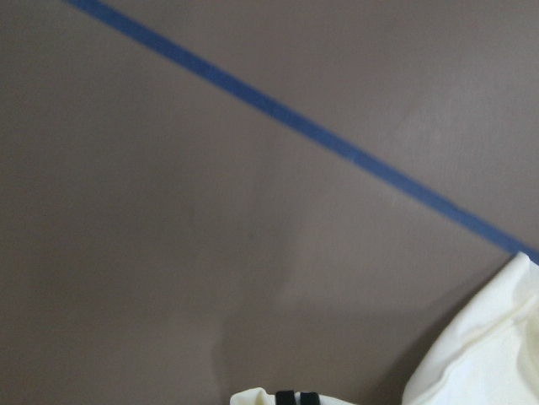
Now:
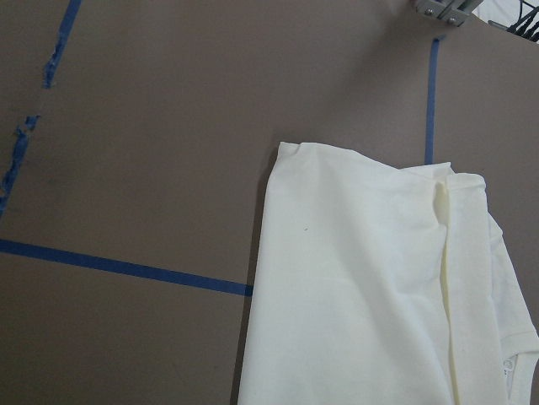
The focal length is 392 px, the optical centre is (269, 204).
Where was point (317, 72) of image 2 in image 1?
out of view
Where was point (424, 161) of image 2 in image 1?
out of view
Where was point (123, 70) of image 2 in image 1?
out of view
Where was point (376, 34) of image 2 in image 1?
out of view
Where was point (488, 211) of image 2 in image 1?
out of view
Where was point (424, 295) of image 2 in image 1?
out of view
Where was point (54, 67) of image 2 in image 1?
out of view
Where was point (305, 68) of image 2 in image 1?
out of view
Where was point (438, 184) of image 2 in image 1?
out of view
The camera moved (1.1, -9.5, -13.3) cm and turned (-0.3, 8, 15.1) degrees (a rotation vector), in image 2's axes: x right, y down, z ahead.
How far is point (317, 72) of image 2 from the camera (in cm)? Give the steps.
Match in image 1: out of view, so can't triangulate
Depth by eye ≈ 43.0 cm
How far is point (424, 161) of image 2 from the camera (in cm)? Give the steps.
Match in image 1: out of view, so can't triangulate
Depth by eye ≈ 43.9 cm
